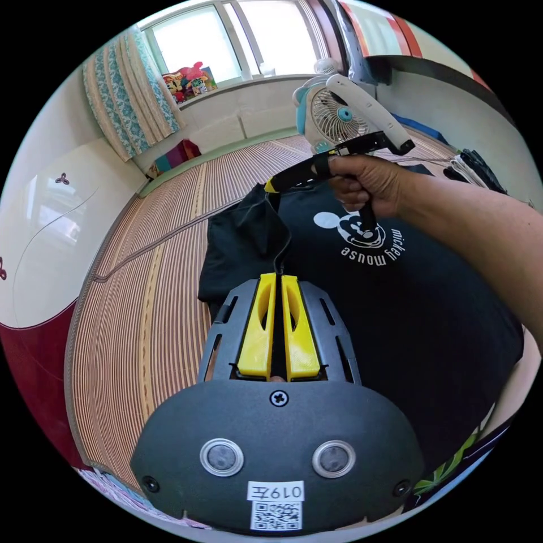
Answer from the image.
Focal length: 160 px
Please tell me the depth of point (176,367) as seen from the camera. Roughly 24.5 cm.
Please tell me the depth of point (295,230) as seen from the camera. Roughly 34.3 cm.
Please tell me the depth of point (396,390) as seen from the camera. Roughly 15.2 cm.
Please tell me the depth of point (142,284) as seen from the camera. Roughly 40.4 cm.
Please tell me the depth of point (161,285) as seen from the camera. Roughly 37.6 cm.
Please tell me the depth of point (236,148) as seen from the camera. Roughly 100.5 cm.
